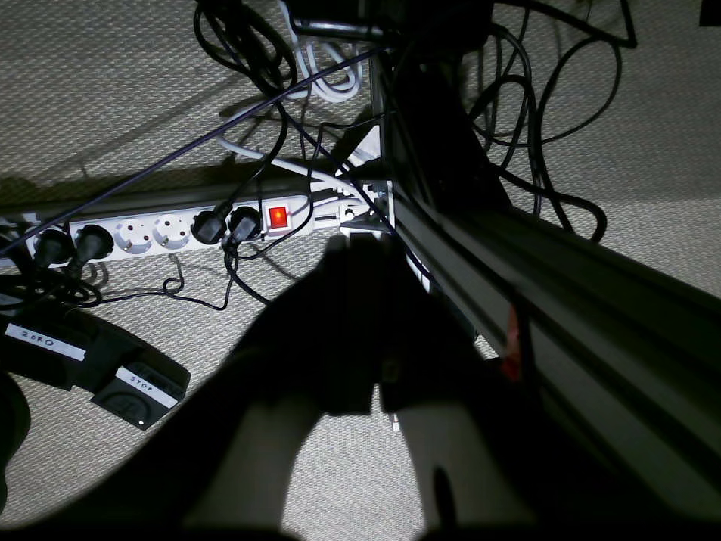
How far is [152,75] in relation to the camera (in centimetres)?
45.8

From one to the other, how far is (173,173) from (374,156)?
0.792ft

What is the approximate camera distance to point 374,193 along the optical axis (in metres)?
0.46

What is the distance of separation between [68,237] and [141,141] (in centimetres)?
13.7

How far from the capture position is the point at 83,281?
49.6cm

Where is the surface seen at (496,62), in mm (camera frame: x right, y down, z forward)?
(164, -251, 499)

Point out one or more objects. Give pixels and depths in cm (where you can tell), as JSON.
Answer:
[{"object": "white power strip", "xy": [168, 228], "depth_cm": 46.0}, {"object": "aluminium frame rail", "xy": [621, 317]}]

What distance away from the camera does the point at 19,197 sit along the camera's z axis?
1.620 feet

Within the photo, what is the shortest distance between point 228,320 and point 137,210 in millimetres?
177

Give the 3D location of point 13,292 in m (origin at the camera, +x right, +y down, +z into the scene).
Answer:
(-0.397, 0.025, 0.462)

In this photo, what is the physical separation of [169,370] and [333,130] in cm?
36.4

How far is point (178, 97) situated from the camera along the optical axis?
46.8 cm

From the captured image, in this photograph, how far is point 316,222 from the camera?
1.608 ft

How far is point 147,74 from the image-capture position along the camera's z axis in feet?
1.50

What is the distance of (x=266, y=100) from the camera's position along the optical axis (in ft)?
1.55
